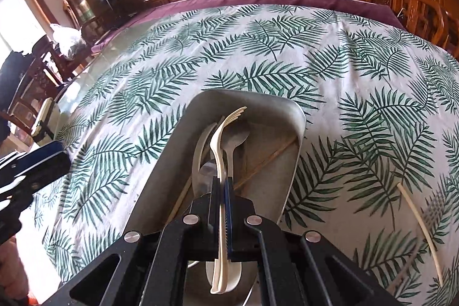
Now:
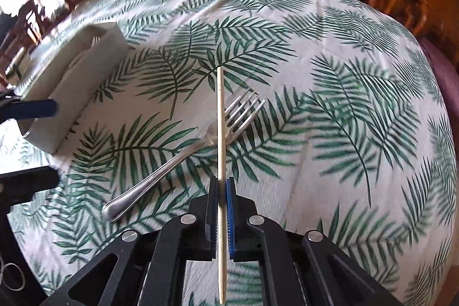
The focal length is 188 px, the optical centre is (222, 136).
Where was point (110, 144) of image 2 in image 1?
hidden
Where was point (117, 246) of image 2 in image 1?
on the gripper
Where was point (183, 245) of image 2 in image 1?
on the gripper
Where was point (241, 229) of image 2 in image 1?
on the gripper
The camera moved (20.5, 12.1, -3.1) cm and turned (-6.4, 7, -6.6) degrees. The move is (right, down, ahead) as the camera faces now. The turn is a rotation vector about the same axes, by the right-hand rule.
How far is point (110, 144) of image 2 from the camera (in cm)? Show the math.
Match in image 1: hidden, so can't triangulate
Estimated depth ≈ 17.1 cm
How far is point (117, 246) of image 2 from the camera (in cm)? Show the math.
Match in image 1: it moves with the camera, so can't triangulate
Estimated depth ≈ 5.9 cm
